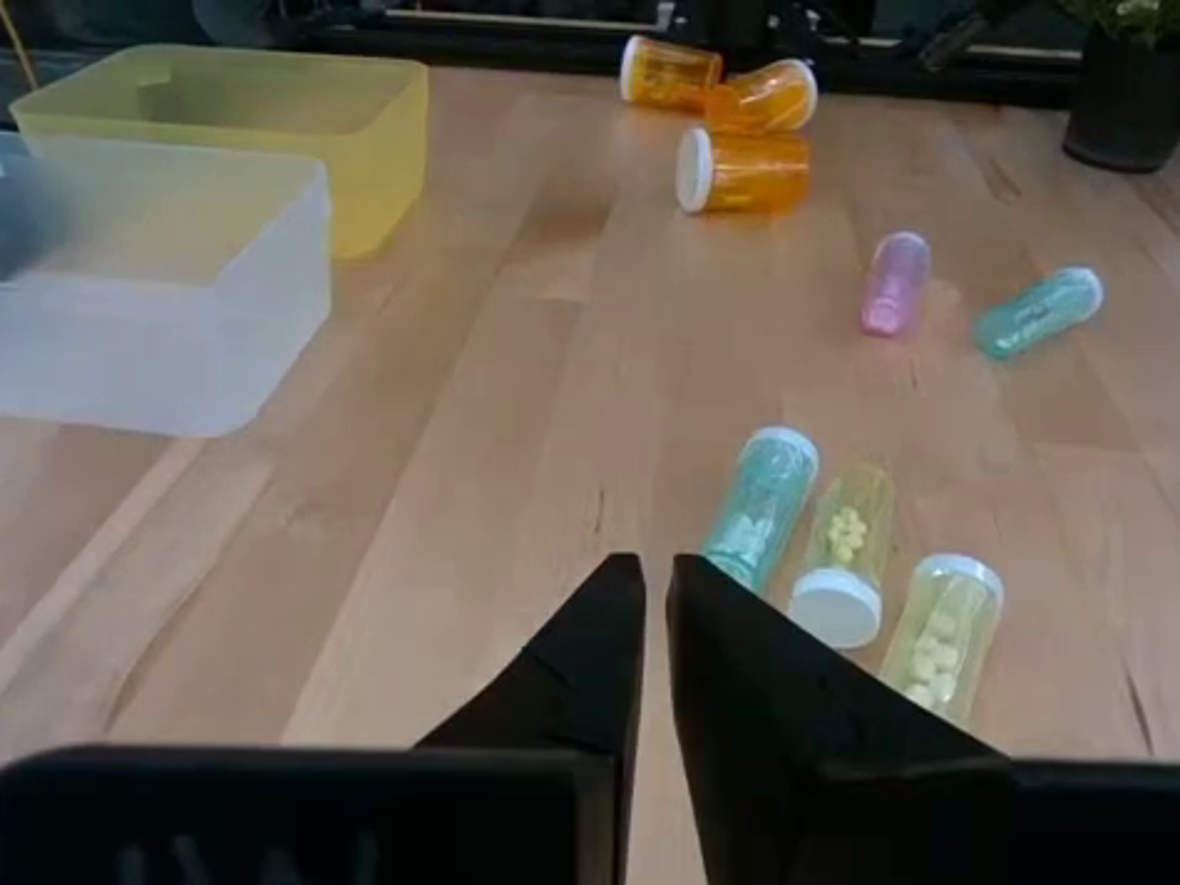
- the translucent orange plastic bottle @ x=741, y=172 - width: 4.0 cm
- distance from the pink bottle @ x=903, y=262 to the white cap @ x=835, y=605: 22.4 cm
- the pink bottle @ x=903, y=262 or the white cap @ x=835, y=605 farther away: the pink bottle
